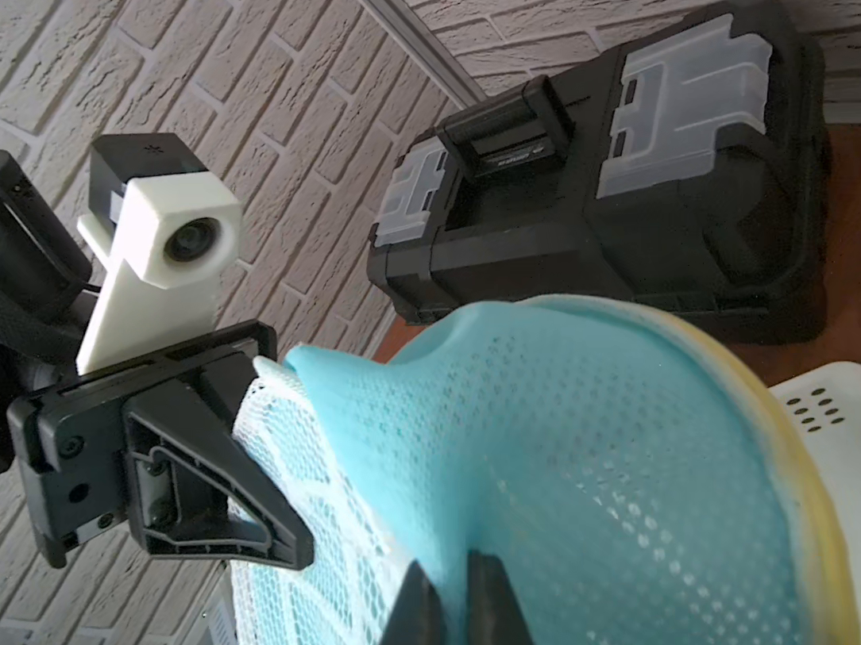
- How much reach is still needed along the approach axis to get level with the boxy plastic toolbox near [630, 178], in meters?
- 0.30 meters.
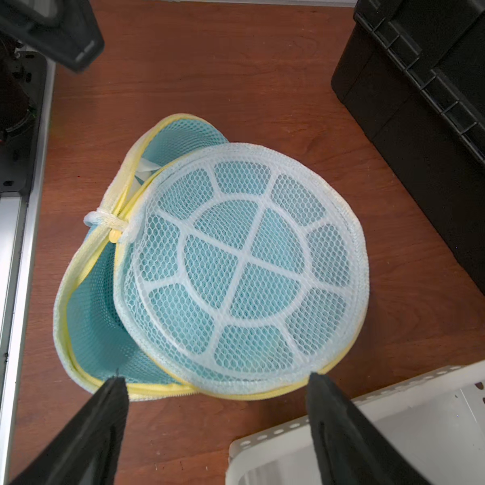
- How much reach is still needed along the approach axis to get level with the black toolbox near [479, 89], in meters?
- 0.22 meters.
